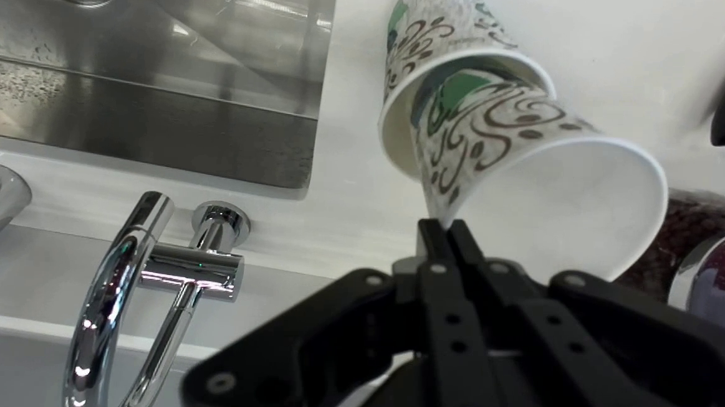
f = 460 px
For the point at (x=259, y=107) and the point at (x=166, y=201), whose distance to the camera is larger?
The point at (x=259, y=107)

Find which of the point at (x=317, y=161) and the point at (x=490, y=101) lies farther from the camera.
The point at (x=317, y=161)

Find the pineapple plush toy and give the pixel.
I can't spot any pineapple plush toy.

